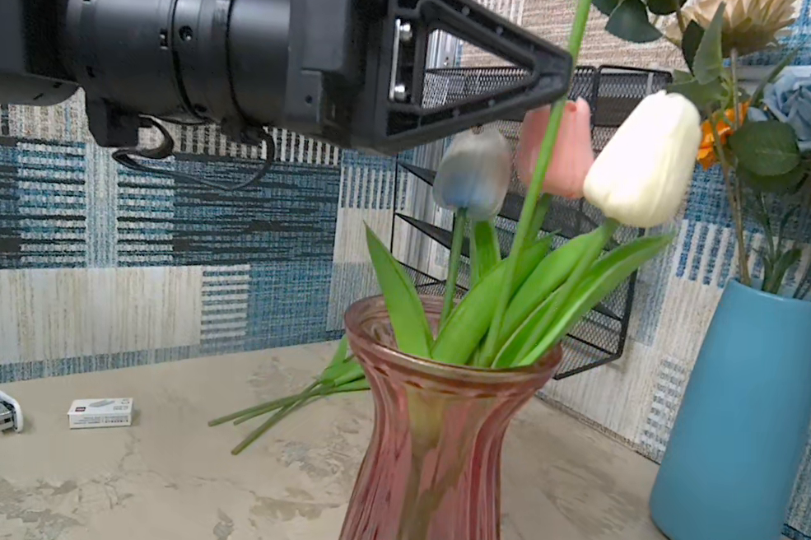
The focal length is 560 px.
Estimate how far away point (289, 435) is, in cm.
58.1
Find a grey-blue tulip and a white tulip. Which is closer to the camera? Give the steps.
Grey-blue tulip: pixel (473, 170), depth: about 26.5 cm
White tulip: pixel (645, 158), depth: about 19.9 cm
Compare the depths: 19.9 < 26.5
Closer: white tulip
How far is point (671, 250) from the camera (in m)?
0.644
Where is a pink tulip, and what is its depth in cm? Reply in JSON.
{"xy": [575, 146], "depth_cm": 25.0}
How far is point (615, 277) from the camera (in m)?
0.227
